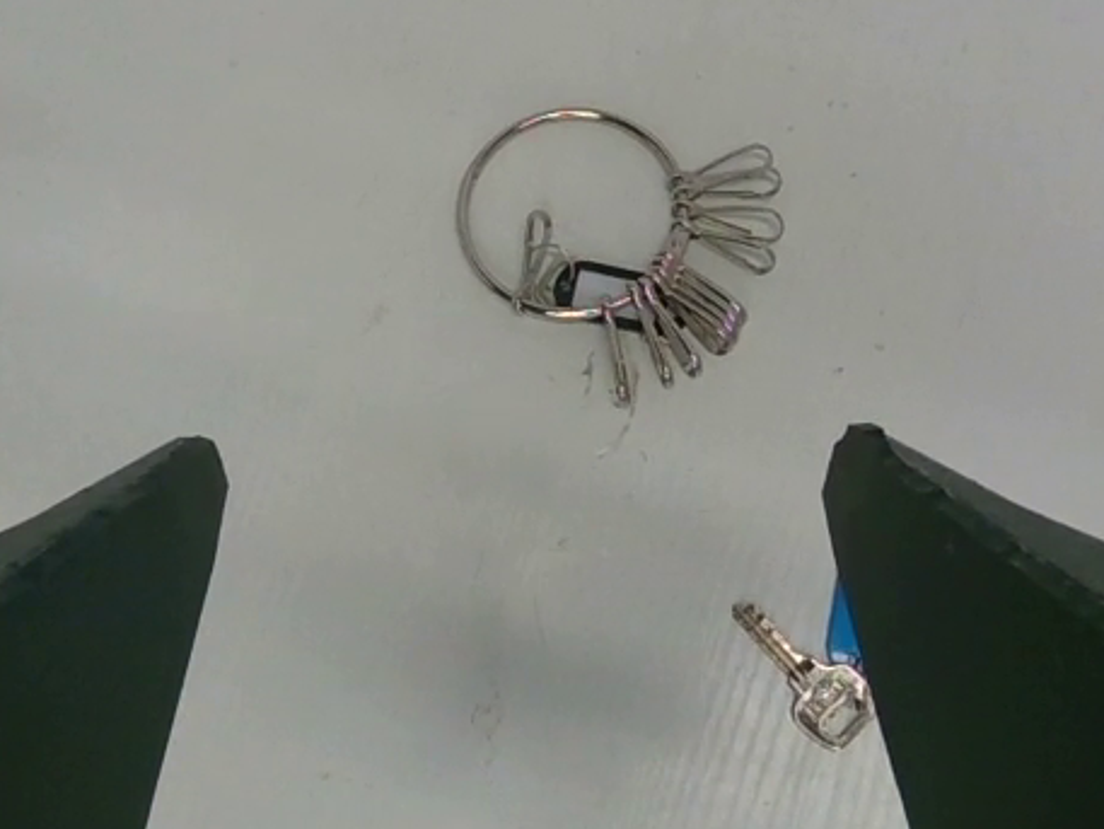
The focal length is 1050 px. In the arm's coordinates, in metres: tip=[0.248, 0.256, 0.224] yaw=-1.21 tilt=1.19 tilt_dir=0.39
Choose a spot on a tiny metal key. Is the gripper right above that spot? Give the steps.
Tiny metal key: at (832, 690)
Going straight down, the gripper lands at: (577, 566)
Gap right in the image ≈ 0.080 m
Gap up in the image ≈ -0.039 m
Image right, in the arm's axes = (cos(yaw), sin(yaw)) = (cos(-1.21), sin(-1.21)) = (0.353, -0.936)
Image up, in the arm's axes = (-sin(yaw), cos(yaw)) = (0.936, 0.353)
Move = gap right · image right + gap up · image up = 0.080 · (0.353, -0.936) + (-0.039) · (0.936, 0.353) = (-0.008, -0.089) m
New position = tip + move = (0.248, 0.256) + (-0.008, -0.089) = (0.240, 0.167) m
Distance to move = √((-0.008)² + (-0.089)²) = 0.089 m
Lined up (within 0.02 m)? 0.089 ≥ 0.02, so no
